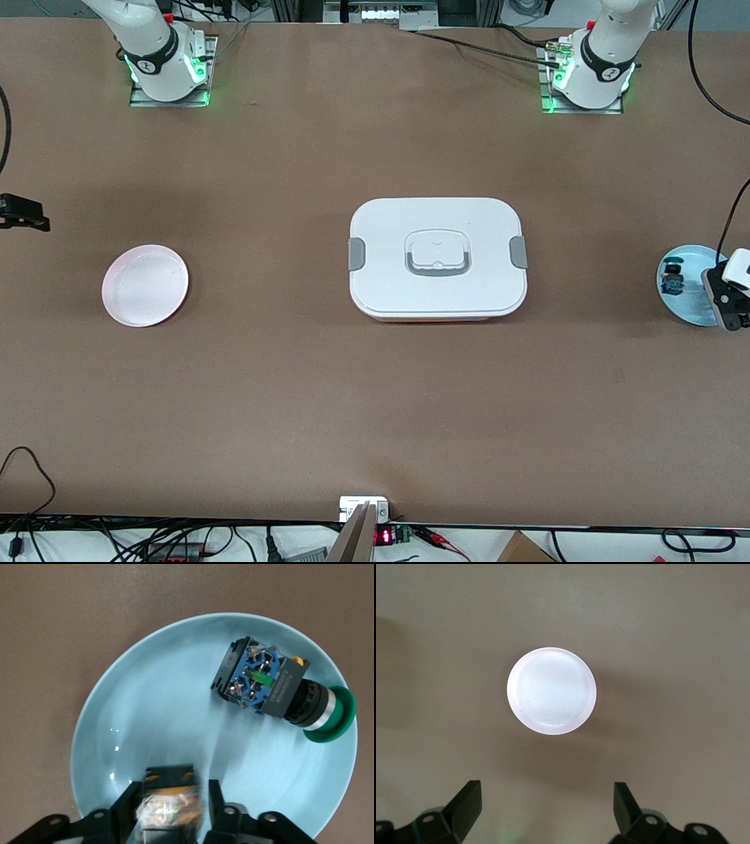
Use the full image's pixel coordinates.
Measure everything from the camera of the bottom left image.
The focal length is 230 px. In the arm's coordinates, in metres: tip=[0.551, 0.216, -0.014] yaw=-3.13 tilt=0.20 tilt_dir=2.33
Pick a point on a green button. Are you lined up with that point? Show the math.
Green button: pixel (275, 689)
Going straight down, the gripper lands at: (174, 792)
Error right in the image: about 0.054 m
Error up in the image: about 0.079 m
Image right, in the arm's axes = (cos(yaw), sin(yaw)) = (cos(-3.13), sin(-3.13)) = (-1.000, -0.012)
Image up, in the arm's axes = (-sin(yaw), cos(yaw)) = (0.012, -1.000)
Move = error right * image right + error up * image up = 0.054 * (-1.000, -0.012) + 0.079 * (0.012, -1.000) = (-0.053, -0.080) m
Goal = tip + move = (0.551, 0.216) + (-0.053, -0.080) = (0.498, 0.136) m
Length of the move = sqrt((-0.053)^2 + (-0.080)^2) = 0.096 m
Lined up (within 0.02 m)? 0.096 >= 0.02, so no
